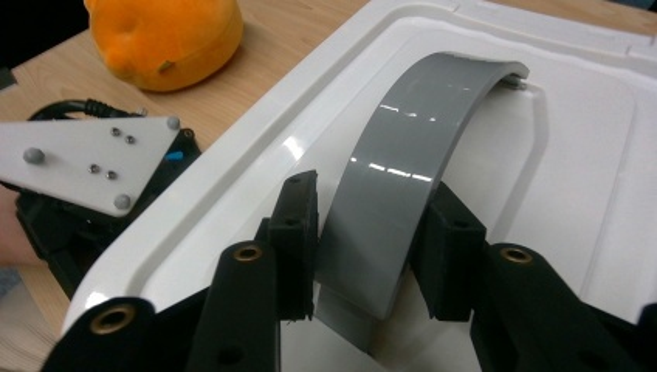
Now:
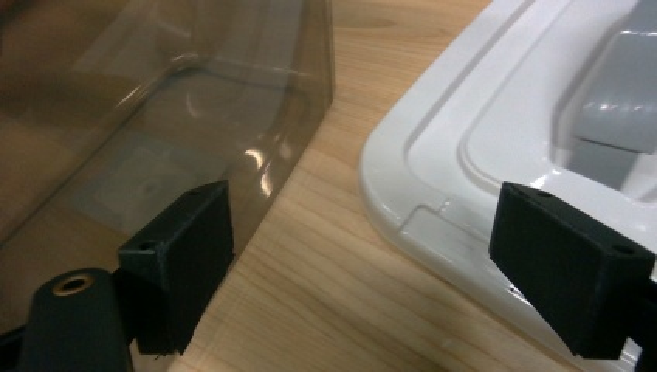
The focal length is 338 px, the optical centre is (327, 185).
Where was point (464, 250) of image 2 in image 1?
out of view
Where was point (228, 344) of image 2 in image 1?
out of view
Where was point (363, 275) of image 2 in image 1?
out of view
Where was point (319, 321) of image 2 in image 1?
out of view
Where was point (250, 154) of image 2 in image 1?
hidden
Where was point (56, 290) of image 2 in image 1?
on the gripper
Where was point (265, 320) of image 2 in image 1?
out of view
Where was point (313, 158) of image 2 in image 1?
hidden
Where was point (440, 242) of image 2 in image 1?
out of view
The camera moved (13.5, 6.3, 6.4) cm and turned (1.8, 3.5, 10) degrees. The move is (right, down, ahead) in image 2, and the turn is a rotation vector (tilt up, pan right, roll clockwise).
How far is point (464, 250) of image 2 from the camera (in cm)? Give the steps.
Match in image 1: out of view, so can't triangulate
Depth ≈ 11.8 cm
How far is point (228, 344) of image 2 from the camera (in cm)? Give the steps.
Match in image 1: out of view, so can't triangulate
Depth ≈ 12.1 cm
